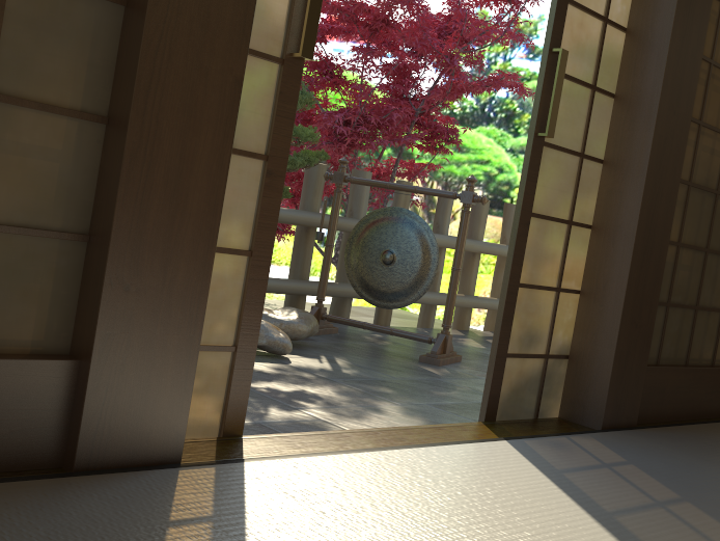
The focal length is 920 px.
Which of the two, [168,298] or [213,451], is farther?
[213,451]

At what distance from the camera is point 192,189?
2005 mm

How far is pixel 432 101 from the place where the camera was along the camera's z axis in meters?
7.15

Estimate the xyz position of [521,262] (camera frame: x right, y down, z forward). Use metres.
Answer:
(0.56, -0.03, 3.17)

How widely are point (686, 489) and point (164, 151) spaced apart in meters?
1.74

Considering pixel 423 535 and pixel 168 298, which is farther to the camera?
pixel 168 298

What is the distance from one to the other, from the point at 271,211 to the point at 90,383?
2.29 ft

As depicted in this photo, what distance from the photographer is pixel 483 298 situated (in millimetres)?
7057

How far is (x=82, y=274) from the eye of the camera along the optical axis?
77.3 inches

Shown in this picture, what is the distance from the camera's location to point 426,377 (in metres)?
4.53

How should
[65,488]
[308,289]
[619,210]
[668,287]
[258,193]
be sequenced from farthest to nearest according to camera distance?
[308,289]
[668,287]
[619,210]
[258,193]
[65,488]

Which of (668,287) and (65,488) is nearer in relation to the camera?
(65,488)

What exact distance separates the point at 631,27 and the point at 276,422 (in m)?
1.93

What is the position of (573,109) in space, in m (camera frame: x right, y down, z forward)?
(0.76, -0.58, 3.26)

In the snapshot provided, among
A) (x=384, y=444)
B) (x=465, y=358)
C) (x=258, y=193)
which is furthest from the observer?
(x=465, y=358)

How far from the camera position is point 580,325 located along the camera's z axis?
3.43 meters

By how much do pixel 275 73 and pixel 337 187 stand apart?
3.08m

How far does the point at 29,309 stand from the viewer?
6.24ft

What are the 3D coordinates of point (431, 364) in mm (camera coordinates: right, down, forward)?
(385, 509, 4971)

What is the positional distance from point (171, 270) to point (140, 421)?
331 mm

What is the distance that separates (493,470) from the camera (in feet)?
8.10

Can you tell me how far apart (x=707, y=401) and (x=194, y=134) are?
289 centimetres

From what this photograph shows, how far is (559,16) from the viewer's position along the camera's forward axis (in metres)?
3.10
